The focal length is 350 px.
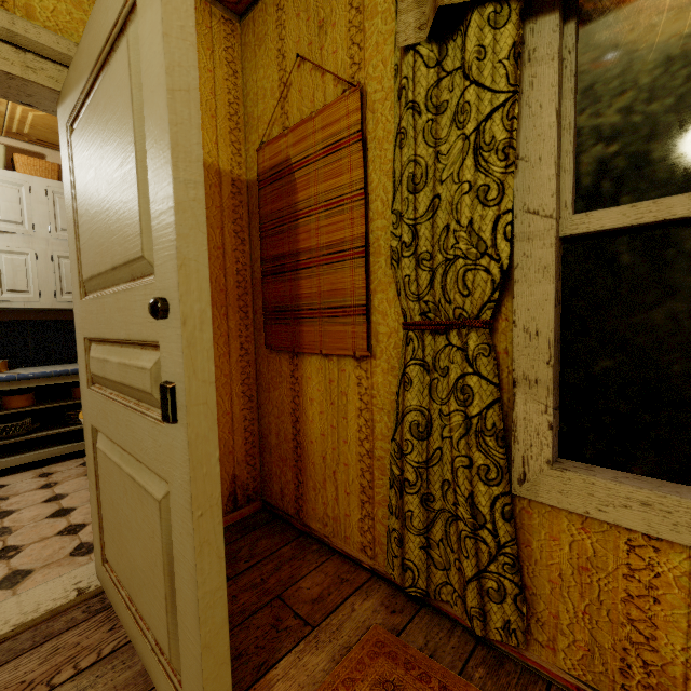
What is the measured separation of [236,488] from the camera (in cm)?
206

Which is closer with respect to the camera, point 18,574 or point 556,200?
point 556,200

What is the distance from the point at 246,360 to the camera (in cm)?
208

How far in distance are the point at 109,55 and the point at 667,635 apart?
2231 mm

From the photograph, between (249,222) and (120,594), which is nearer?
(120,594)

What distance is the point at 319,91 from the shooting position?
1.61 m

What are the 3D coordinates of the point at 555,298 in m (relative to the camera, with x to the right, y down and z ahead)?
(0.63, -0.14, 1.04)

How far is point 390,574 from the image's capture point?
140 cm

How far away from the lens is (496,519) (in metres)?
1.09

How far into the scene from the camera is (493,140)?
1.00 m

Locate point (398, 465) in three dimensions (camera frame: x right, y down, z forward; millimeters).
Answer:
(203, 457, 1311)

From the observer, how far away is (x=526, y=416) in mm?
1085

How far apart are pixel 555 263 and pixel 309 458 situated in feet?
4.70

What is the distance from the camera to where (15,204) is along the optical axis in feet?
9.36

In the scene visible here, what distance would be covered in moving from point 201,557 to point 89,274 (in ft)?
3.57

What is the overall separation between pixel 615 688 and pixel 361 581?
908 millimetres

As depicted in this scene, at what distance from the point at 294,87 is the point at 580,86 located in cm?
129

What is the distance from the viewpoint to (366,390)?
1.54m

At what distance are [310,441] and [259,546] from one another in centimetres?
61

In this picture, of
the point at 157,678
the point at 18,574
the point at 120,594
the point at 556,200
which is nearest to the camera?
the point at 556,200

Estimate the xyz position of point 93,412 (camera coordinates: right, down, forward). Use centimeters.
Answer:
(-102, 27, 140)

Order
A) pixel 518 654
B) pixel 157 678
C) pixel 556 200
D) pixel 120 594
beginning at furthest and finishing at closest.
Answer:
pixel 120 594 → pixel 518 654 → pixel 157 678 → pixel 556 200

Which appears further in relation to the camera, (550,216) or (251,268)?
(251,268)
